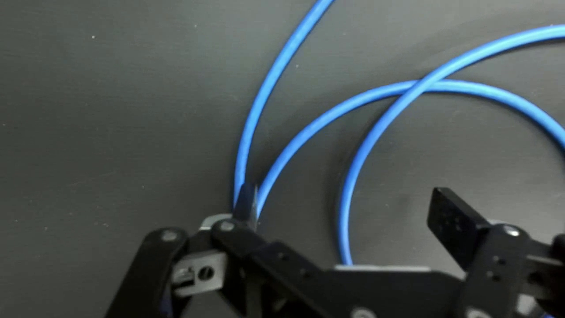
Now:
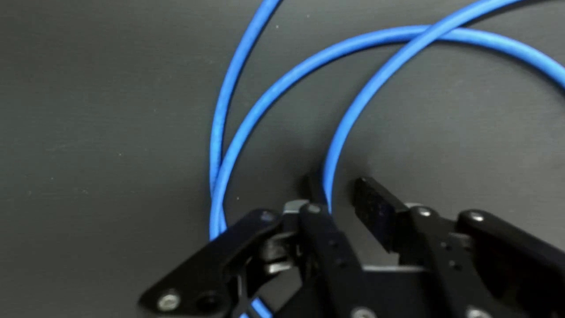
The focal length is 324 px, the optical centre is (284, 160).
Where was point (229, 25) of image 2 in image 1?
[253, 65]
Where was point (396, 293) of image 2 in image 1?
on the gripper
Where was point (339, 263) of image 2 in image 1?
on the gripper
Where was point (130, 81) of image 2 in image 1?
[156, 117]
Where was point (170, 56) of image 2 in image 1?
[195, 93]
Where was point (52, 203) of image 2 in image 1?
[70, 238]
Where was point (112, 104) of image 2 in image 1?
[136, 139]
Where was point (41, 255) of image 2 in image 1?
[56, 291]
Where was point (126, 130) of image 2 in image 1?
[150, 163]
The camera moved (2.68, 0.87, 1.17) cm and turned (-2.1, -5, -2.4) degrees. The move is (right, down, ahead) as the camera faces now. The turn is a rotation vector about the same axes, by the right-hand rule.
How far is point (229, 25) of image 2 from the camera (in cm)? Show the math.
Same point in image 1: (253, 65)
Lens distortion: small
With the camera's turn undone = (253, 65) rotated by (2.1, 5, 2.4) degrees = (285, 52)
Shift in x = 285 - 229 = 56 px
Pixels from centre = 285 - 284 = 1 px
Depth = (focal length * move right - pixels from centre * move ahead) / shift = (324 * 2.68 - 1 * 1.17) / 56 = (868.32 - 1.17) / 56 = 867.15 / 56 = 15.5 cm
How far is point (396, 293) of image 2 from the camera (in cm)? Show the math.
Same point in image 1: it moves with the camera, so can't triangulate
Depth ≈ 8.7 cm
